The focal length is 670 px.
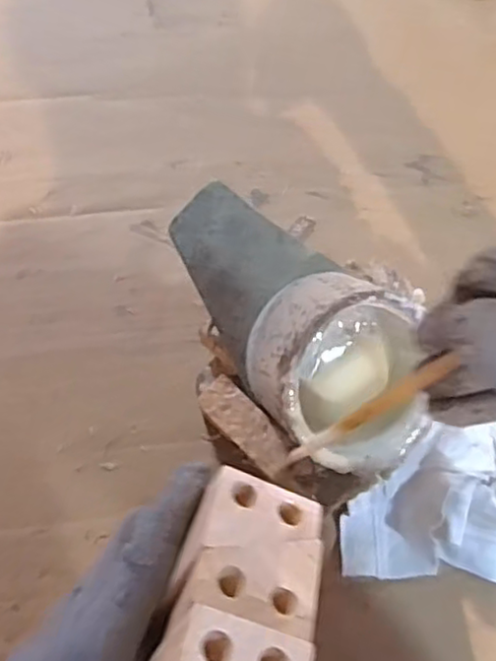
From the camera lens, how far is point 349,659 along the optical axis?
450 millimetres

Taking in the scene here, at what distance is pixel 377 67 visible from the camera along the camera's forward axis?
0.550 metres

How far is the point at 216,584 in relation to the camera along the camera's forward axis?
22.1 centimetres

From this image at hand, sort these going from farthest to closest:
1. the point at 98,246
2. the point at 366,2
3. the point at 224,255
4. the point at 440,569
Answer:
the point at 366,2
the point at 98,246
the point at 440,569
the point at 224,255

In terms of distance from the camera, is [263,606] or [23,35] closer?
[263,606]

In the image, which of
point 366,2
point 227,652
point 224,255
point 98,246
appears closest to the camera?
point 227,652

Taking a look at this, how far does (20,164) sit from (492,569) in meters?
0.454

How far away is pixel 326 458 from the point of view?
1.002 ft

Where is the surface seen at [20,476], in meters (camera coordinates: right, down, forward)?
(-0.158, 0.100, 0.471)

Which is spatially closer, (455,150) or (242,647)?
(242,647)

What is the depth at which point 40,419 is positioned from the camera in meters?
0.482

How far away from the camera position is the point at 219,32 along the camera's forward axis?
565 millimetres

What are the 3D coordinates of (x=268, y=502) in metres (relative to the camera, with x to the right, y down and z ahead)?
(0.007, 0.061, 0.246)

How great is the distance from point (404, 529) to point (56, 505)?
0.775 ft

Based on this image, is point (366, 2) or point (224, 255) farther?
point (366, 2)

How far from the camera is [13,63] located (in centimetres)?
53.6

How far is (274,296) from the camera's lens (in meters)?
0.330

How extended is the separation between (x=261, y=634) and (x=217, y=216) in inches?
6.94

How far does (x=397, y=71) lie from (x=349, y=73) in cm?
3.9

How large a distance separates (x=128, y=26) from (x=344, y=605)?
484 mm

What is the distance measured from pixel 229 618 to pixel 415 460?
271mm

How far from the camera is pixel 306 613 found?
0.736ft

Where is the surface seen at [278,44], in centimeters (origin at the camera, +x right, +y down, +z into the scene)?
(2.6, -24.7, 56.0)
